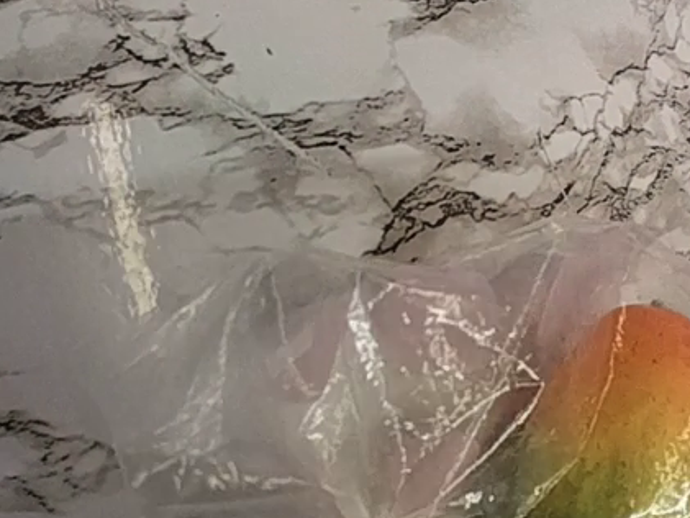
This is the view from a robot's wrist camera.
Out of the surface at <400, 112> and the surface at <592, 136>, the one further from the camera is the surface at <592, 136>.
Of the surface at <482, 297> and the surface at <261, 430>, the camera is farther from the surface at <482, 297>.
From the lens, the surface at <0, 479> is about 9.0 centimeters away.
